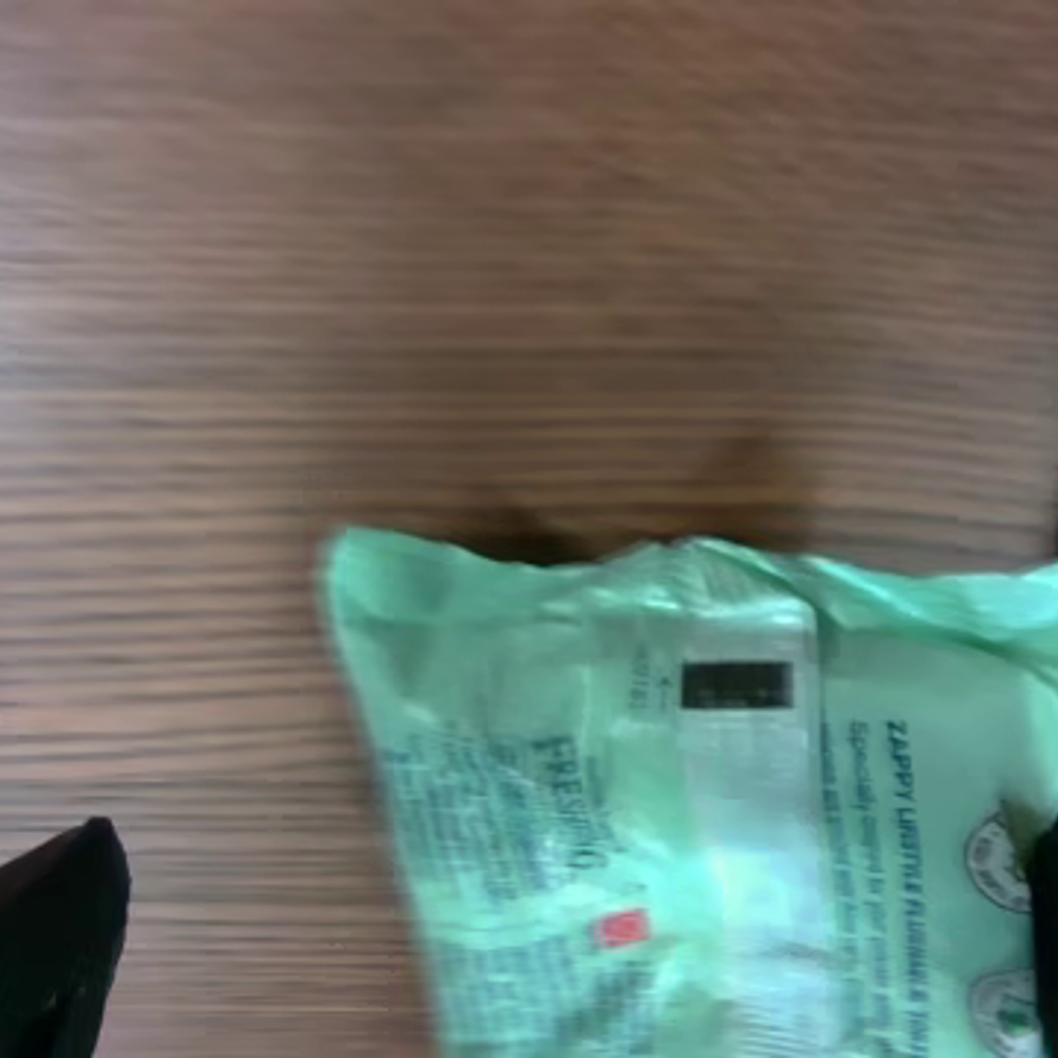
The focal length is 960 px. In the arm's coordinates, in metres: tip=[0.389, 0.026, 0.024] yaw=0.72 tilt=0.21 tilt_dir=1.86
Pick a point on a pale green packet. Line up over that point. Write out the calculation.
Pale green packet: at (730, 747)
Going straight down, the gripper lands at: (559, 794)
Error right in the picture ≈ 0.017 m
Error up in the picture ≈ 0.010 m
Picture right, in the arm's axes = (cos(yaw), sin(yaw)) = (cos(0.72), sin(0.72)) = (0.752, 0.659)
Picture up, in the arm's axes = (-sin(yaw), cos(yaw)) = (-0.659, 0.752)
Move = error right × picture right + error up × picture up = 0.017 × (0.752, 0.659) + 0.010 × (-0.659, 0.752) = (0.006, 0.019) m
New position = tip + move = (0.389, 0.026) + (0.006, 0.019) = (0.395, 0.045) m
Distance to move = √(0.006² + 0.019²) = 0.01992 m
Lined up to begin with (within 0.02 m)? 0.01992 < 0.02, so yes
